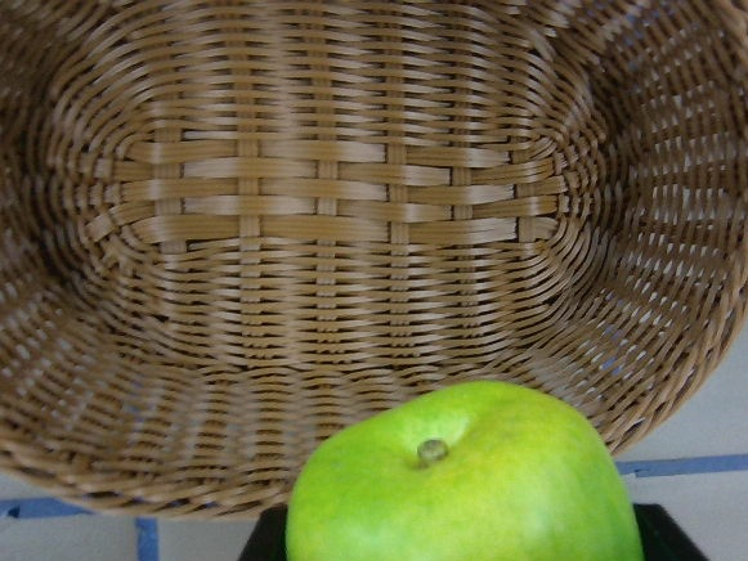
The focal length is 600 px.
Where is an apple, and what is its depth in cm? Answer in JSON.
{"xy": [473, 501], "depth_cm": 12.2}
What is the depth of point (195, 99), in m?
0.255
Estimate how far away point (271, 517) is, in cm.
14.1
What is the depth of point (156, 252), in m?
0.264
